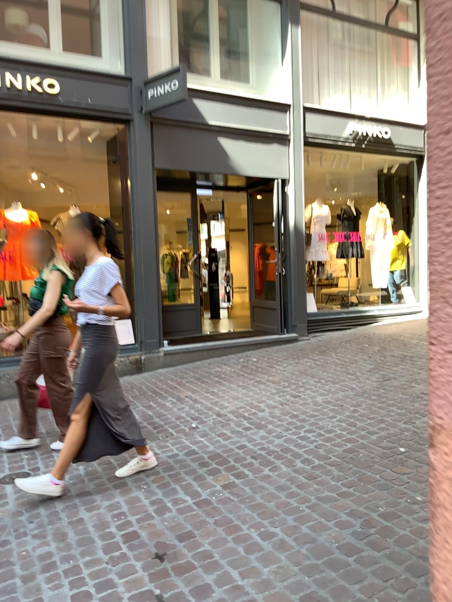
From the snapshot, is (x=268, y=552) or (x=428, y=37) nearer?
(x=428, y=37)

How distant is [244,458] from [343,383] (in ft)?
6.17

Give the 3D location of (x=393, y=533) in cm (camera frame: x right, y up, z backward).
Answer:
(74, -105, -224)

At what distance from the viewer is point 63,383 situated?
147 inches

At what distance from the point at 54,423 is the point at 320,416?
6.85 feet

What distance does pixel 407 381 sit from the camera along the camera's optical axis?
4648 millimetres

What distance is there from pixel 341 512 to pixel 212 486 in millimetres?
785

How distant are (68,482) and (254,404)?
5.93 ft

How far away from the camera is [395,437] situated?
10.9ft

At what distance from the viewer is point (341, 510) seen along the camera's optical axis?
249 centimetres

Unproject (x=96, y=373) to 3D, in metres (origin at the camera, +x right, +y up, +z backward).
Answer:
(-0.78, -0.45, -2.99)

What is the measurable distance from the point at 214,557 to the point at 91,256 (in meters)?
1.79

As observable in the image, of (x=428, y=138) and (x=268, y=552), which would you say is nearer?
(x=428, y=138)

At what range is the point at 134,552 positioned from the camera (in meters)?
2.30

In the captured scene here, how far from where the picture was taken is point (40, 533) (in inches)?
101

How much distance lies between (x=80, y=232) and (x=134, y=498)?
1.58 metres

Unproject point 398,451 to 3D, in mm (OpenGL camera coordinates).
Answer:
(1053, -939, -3088)

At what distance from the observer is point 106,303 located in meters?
2.97

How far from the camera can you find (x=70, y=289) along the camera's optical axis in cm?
356

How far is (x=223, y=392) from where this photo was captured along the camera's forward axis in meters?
4.93
